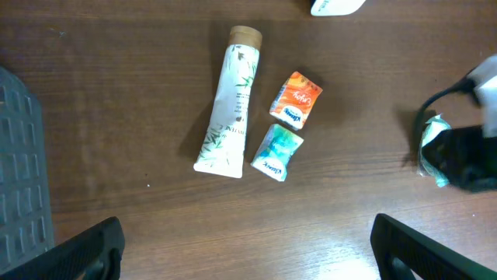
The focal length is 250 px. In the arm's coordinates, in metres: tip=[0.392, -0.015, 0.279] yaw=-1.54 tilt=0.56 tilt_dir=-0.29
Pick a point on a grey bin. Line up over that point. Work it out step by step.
Grey bin: pixel (26, 228)
Going straight down, the gripper lands at: (210, 177)
Gap right in the image ≈ -0.195 m
Gap up in the image ≈ -0.048 m
Image right, in the arm's axes = (cos(yaw), sin(yaw)) = (cos(-1.54), sin(-1.54)) = (0.031, -1.000)
Image up, in the arm's axes = (-sin(yaw), cos(yaw)) = (1.000, 0.031)
Move = gap right · image right + gap up · image up = -0.195 · (0.031, -1.000) + (-0.048) · (1.000, 0.031) = (-0.054, 0.194) m
Goal = tip + move = (0.392, -0.015) + (-0.054, 0.194) = (0.338, 0.179) m
Length of the move = √((-0.054)² + 0.194²) = 0.201 m
Lined up before the move (within 0.02 m)? 0.201 ≥ 0.02, so no
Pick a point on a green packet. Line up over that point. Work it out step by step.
Green packet: pixel (280, 145)
Going straight down, the gripper lands at: (210, 177)
Gap right in the image ≈ 0.098 m
Gap up in the image ≈ 0.048 m
Image right, in the arm's axes = (cos(yaw), sin(yaw)) = (cos(-1.54), sin(-1.54)) = (0.031, -1.000)
Image up, in the arm's axes = (-sin(yaw), cos(yaw)) = (1.000, 0.031)
Move = gap right · image right + gap up · image up = 0.098 · (0.031, -1.000) + 0.048 · (1.000, 0.031) = (0.051, -0.097) m
Goal = tip + move = (0.392, -0.015) + (0.051, -0.097) = (0.443, -0.112) m
Length of the move = √(0.051² + (-0.097)²) = 0.110 m
Lined up before the move (within 0.02 m)? 0.110 ≥ 0.02, so no
